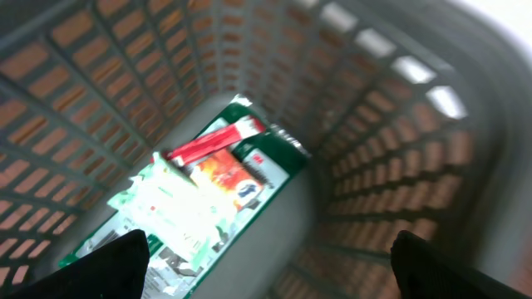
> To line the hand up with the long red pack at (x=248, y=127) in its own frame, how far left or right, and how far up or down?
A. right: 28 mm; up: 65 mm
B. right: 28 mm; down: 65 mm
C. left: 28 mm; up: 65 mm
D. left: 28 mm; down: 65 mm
D
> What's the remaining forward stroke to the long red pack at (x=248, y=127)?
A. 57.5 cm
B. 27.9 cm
B
